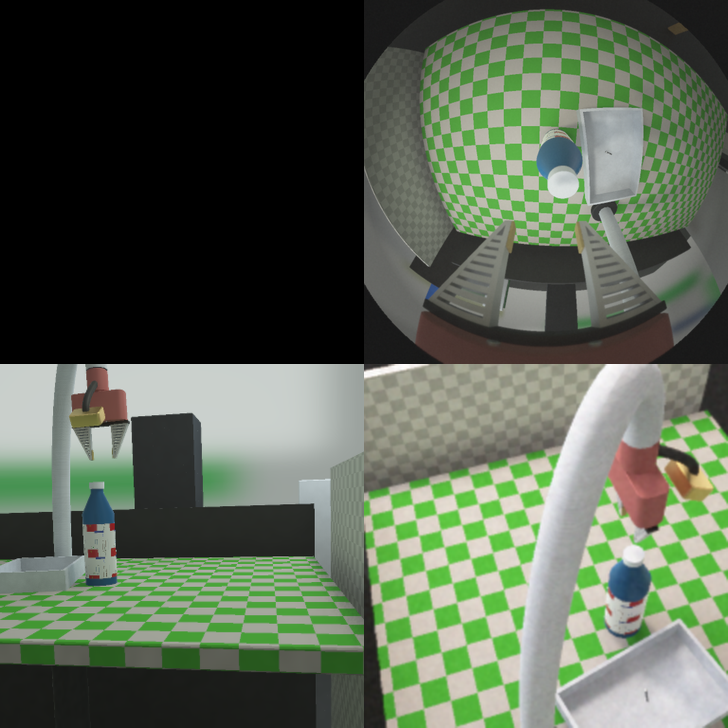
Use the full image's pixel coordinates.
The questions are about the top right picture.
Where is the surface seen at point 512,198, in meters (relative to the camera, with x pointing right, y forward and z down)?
(-0.103, 0.389, 0.049)

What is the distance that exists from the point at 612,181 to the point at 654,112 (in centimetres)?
24.5

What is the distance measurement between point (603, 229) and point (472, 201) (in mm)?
505

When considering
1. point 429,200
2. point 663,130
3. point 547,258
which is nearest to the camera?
point 663,130

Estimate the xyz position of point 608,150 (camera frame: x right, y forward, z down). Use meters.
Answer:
(0.162, 0.301, -0.081)

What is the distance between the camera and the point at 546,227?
449 mm

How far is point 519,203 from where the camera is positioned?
1.309 ft

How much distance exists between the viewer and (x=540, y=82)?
0.233 meters

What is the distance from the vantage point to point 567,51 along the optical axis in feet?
0.616

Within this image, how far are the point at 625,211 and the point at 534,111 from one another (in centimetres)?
43.9

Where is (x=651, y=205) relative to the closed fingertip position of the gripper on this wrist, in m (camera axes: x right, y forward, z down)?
(0.421, 0.306, 0.065)

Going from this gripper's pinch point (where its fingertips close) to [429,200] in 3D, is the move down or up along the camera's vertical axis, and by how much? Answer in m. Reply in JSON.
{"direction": "down", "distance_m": 0.049}

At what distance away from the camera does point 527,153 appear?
0.320 m

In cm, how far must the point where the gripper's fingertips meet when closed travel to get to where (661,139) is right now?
42.9

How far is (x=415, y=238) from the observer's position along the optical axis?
27.8cm

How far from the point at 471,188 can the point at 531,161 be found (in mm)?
231

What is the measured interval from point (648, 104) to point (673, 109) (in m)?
0.115

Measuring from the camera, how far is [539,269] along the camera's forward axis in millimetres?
484

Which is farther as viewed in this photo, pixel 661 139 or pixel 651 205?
pixel 651 205

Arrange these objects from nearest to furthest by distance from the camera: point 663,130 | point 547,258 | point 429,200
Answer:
point 663,130, point 429,200, point 547,258

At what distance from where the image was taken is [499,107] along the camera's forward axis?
0.860ft

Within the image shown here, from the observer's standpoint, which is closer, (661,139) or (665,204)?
(661,139)

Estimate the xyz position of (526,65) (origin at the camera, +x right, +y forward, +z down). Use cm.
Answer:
(-4.4, 21.1, -26.7)

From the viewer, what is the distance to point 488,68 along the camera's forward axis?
0.685 feet

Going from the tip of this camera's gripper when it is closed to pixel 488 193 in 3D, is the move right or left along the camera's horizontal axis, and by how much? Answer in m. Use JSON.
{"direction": "left", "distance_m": 0.184}

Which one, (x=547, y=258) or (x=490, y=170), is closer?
(x=490, y=170)

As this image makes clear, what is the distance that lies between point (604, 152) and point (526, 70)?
11.05 inches
